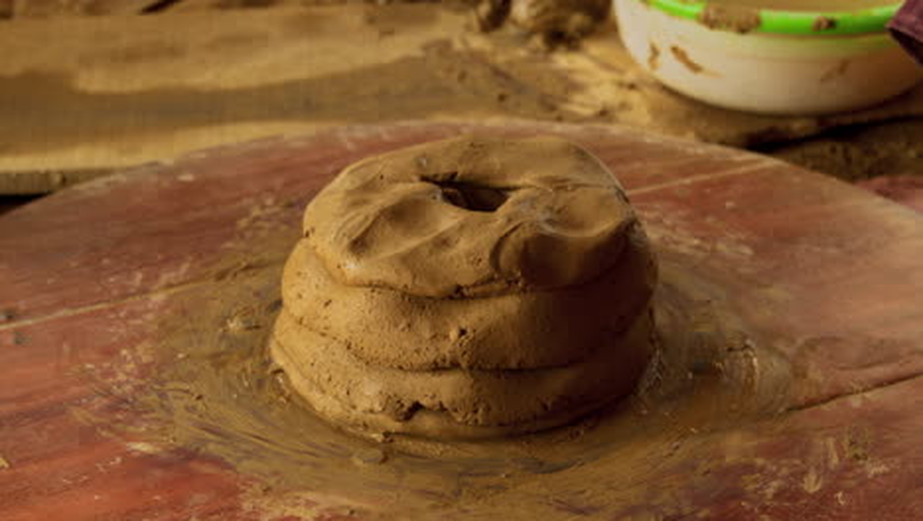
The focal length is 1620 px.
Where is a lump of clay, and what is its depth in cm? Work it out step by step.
Pixel: (468, 293)
Edge pixels: (279, 320), (653, 265)
Span in pixels = √((653 - 279)² + (320 - 265)²) = 378 px
Physical span ≈ 21.0 cm
Depth = focal length · physical span / span in pixels = 1620 · 21.0 / 378 = 90.0 cm
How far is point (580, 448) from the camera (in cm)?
89.0
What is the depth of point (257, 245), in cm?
106.7
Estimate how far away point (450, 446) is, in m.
0.89
